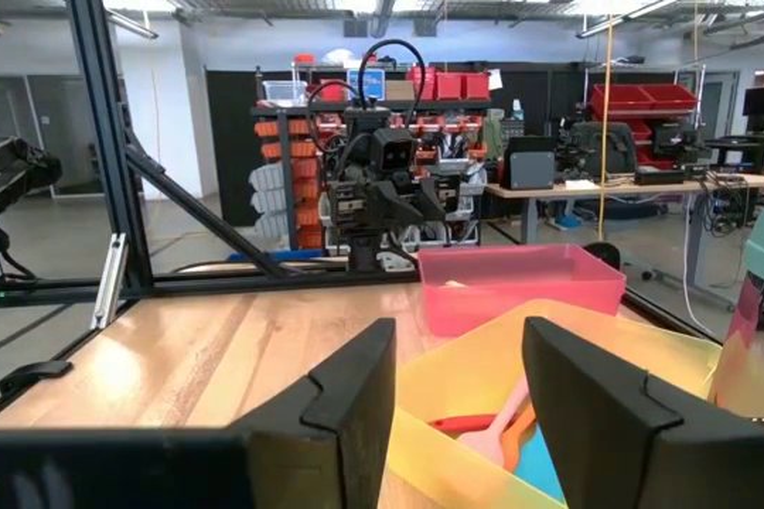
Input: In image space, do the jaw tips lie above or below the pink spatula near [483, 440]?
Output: The jaw tips appear above the pink spatula near [483, 440] in the picture.
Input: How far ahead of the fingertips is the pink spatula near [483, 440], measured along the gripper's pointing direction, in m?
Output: Roughly 0.191 metres.
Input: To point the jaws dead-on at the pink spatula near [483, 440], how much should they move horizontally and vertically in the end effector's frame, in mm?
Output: It's 44 millimetres to the right and 206 millimetres down.
